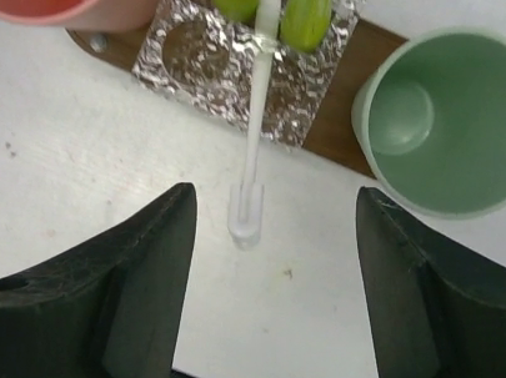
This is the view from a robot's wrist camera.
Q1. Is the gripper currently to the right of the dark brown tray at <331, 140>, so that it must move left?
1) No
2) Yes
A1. 1

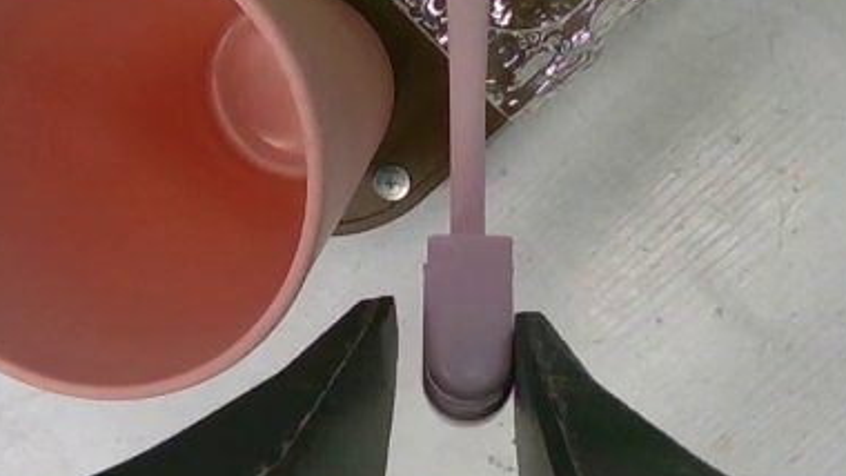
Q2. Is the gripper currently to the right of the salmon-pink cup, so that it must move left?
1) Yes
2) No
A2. 1

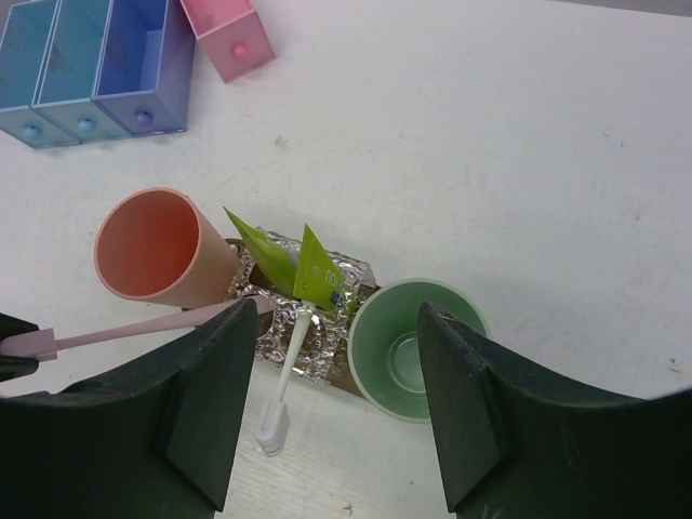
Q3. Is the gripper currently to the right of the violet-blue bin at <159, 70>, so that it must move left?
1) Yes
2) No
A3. 1

